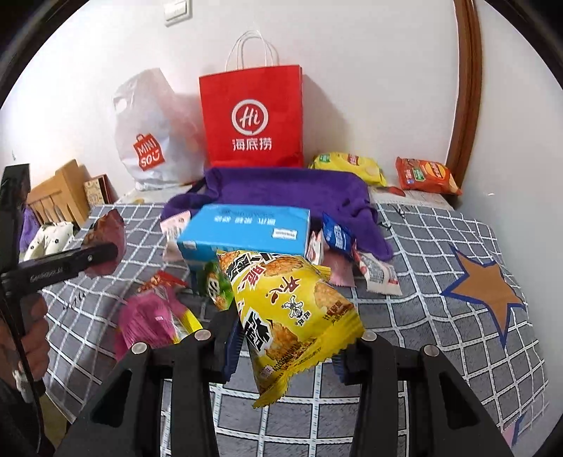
How far does the camera sit from the yellow snack packet at 292,316, in millimetres? Number only. Answer: 73
I'd like to know which is nearer the camera: the red paper bag at 252,119 or the spot at 399,150. Answer: red paper bag at 252,119
How far is the spot at 336,300 from me, looking through this camera, in millimetres? Number only. Answer: 74
Of the green packet at 216,285 and the blue box at 246,228, which lies nearer to the camera? Answer: green packet
Depth estimate for the spot at 146,215, please. In millimetres, please. Number only. Answer: 385
From the viewpoint of this shot, is the spot at 223,322 under 40 mm away? Answer: Nope.
